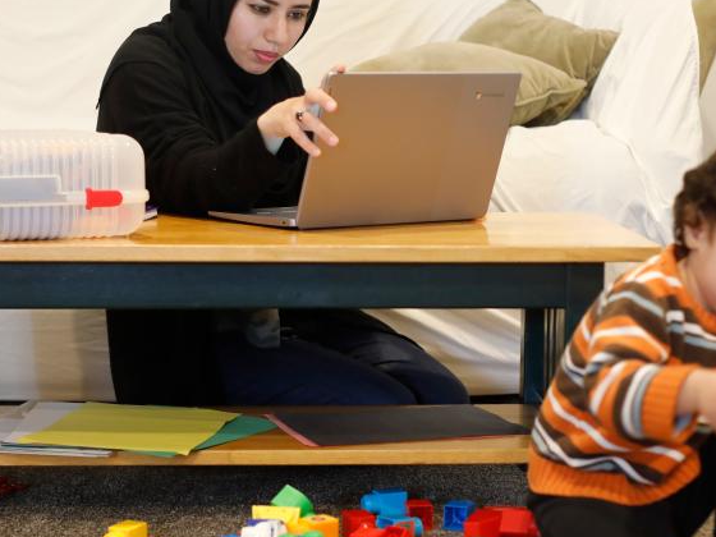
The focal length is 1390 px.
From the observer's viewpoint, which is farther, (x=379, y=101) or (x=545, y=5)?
(x=545, y=5)

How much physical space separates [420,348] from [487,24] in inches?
36.2

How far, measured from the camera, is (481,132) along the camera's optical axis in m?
1.74

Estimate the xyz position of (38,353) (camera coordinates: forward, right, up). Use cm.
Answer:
(234, -54, -14)

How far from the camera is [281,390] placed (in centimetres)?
194

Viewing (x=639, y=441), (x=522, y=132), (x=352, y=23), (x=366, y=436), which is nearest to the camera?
(x=639, y=441)

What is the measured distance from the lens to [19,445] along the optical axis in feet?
5.37

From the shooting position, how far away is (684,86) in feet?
8.30

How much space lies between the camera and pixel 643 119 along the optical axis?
8.15ft

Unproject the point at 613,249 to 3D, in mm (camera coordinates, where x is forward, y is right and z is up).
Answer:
(1598, 291, 21)

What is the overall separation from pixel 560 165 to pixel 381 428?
776 millimetres

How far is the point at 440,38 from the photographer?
2.92m

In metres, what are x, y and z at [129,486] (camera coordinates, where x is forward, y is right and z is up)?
(1.87, -0.31, -0.29)

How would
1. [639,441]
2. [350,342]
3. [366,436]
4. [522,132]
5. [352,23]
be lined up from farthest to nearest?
[352,23] → [522,132] → [350,342] → [366,436] → [639,441]

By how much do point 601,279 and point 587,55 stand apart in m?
1.09

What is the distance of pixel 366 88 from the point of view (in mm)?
1590

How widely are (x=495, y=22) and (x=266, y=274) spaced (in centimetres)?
135

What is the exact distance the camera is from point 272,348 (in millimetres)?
1950

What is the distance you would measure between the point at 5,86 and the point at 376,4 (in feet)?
2.56

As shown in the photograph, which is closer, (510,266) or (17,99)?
(510,266)

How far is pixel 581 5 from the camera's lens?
9.53 feet

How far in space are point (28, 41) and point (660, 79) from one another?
1.25m

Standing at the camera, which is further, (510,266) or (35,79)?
(35,79)
